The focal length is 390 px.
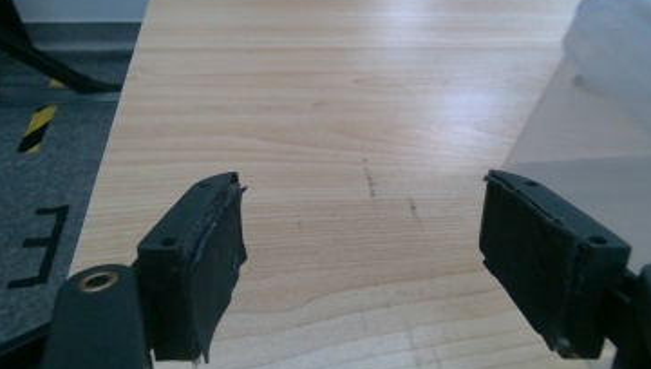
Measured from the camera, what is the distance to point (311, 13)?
14.02 inches

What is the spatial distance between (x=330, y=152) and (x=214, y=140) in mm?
71

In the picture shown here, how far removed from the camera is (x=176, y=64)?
28.6 cm

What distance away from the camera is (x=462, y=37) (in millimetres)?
353

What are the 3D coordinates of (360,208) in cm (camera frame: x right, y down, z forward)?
(1.9, 1.3, 21.5)

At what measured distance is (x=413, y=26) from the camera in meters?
0.358

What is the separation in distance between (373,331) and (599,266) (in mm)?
117

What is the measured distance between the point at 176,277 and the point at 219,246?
0.054 ft

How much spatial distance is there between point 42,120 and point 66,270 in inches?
20.11

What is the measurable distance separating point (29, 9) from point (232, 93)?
4.522ft

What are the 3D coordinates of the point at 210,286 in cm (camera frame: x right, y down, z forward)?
(-2.3, 2.0, 7.7)

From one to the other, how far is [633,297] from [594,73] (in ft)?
0.395

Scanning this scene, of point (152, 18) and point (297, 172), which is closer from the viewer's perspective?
point (297, 172)

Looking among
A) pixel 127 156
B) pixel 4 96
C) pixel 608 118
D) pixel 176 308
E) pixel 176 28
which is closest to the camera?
pixel 176 308

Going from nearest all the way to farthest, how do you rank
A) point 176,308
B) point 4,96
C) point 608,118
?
point 176,308 → point 608,118 → point 4,96

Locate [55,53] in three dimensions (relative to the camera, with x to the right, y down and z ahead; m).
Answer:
(-0.897, -0.435, 1.274)

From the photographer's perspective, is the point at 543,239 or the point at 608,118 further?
the point at 608,118

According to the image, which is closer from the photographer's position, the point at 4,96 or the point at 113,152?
the point at 113,152

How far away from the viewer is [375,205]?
217 millimetres

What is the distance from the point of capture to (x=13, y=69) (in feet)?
3.923

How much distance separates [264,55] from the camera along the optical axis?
0.305 m

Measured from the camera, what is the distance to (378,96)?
0.283m

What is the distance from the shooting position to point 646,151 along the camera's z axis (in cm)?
14.2
